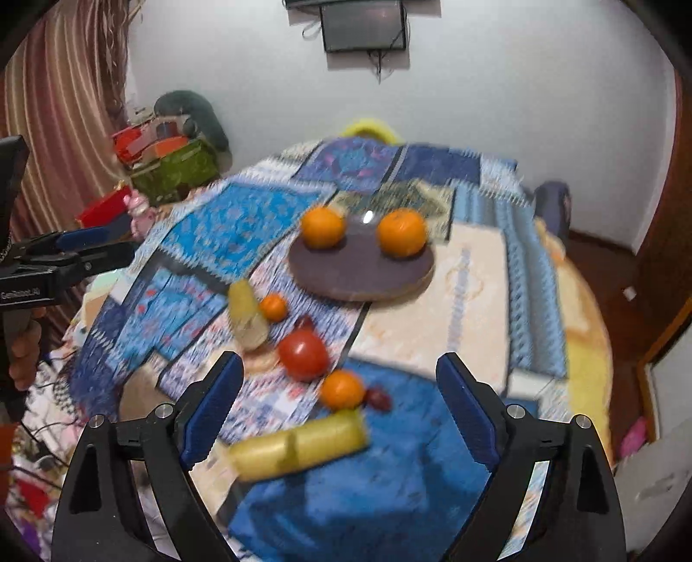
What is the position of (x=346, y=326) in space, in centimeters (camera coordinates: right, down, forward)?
(0.9, 4.3, 28.3)

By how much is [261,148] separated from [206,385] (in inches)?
65.66

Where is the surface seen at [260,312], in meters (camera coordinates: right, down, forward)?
(-0.076, 0.026, 0.252)

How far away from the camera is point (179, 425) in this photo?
0.061 m

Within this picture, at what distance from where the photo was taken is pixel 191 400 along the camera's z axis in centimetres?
7.2

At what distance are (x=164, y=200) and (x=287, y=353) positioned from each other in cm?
154.5

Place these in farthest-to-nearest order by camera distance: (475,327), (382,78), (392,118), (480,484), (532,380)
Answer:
(392,118) → (382,78) → (475,327) → (532,380) → (480,484)

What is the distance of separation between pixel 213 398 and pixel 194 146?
1724 millimetres

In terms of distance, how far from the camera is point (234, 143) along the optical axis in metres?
1.431

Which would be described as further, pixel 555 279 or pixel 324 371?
pixel 555 279

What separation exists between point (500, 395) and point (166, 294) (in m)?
0.451

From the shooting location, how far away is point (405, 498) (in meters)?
0.155

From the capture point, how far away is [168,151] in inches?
44.85

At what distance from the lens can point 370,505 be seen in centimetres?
15.3

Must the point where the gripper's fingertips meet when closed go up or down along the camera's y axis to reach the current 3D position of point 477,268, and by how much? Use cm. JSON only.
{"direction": "up", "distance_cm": 6.1}

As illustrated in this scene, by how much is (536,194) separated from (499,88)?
0.594 metres

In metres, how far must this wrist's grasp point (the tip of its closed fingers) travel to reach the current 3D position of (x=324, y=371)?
0.111

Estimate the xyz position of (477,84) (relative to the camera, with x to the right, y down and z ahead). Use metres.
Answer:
(0.671, -0.977, 0.884)

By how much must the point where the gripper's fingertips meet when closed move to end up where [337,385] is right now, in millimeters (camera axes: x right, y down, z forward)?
(-2, 43, 76)

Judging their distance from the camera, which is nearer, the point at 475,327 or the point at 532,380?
the point at 532,380

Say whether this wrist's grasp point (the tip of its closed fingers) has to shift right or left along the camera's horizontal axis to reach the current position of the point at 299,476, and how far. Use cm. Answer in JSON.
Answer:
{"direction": "left", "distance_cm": 3.2}

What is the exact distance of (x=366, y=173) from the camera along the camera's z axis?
0.576 m

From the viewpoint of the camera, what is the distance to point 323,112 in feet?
3.971

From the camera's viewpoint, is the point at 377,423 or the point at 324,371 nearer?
the point at 377,423

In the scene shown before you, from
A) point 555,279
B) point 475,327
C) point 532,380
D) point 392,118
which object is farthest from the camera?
point 392,118

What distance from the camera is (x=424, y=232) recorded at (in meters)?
0.331

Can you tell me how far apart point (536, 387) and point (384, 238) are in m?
0.256
